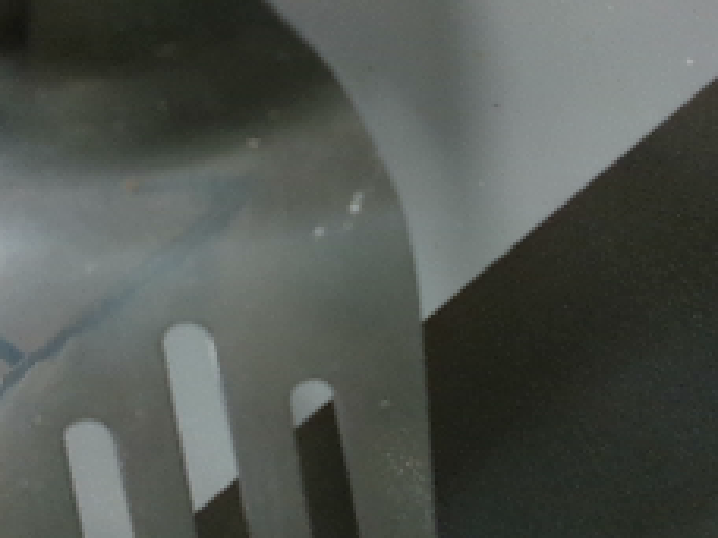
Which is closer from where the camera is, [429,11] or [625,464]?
[429,11]

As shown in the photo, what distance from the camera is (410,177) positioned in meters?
0.153

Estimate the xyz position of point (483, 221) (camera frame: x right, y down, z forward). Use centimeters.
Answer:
(2.1, -0.8, 16.0)

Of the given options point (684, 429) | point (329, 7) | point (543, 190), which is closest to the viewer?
point (329, 7)

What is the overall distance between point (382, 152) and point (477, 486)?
0.170 metres

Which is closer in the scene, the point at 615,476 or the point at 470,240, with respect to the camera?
the point at 470,240

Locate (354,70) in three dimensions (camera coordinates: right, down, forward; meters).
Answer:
(-0.001, -0.028, 0.136)

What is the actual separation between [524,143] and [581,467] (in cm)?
16.0

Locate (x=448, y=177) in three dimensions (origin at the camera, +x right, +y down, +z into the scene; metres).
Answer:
(0.014, -0.015, 0.154)

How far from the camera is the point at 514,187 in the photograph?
6.21 inches

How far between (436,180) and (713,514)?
0.580ft

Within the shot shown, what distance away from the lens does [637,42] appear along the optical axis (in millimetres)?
149

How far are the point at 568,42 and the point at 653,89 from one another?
17mm

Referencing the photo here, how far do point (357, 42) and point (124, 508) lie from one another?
96 millimetres

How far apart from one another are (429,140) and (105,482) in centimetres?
8.5

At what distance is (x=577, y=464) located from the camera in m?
0.286

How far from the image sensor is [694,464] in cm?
29.3

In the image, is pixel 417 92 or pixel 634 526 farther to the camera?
pixel 634 526

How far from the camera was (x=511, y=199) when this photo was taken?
15.9 centimetres

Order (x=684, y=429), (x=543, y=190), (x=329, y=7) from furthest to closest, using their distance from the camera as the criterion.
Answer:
(x=684, y=429) > (x=543, y=190) > (x=329, y=7)

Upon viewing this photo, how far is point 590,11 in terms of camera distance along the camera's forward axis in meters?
0.145

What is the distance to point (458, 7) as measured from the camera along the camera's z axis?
0.140 metres

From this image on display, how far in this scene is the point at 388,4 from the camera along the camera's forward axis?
0.138 metres
